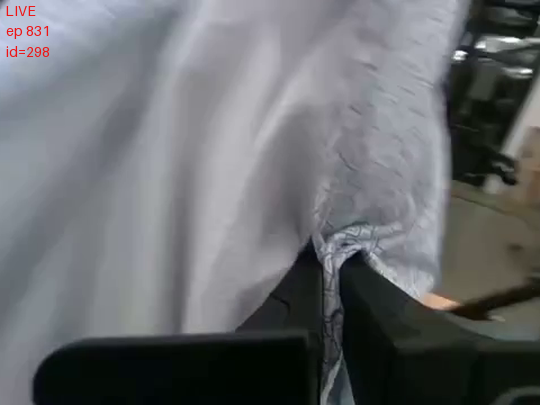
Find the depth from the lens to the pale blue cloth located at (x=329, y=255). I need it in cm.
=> Around 9.7 centimeters.
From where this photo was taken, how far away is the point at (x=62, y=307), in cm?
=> I'd estimate 19.3 centimeters.
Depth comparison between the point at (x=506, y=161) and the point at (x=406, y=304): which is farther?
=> The point at (x=506, y=161) is farther.
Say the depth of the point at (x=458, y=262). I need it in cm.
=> 272.9 centimeters.
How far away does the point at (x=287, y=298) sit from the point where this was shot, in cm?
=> Close to 7.4 centimeters.
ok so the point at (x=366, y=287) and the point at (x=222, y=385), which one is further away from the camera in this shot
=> The point at (x=366, y=287), by depth.
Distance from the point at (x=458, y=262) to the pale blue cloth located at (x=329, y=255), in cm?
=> Somewhere around 304.6 centimeters.
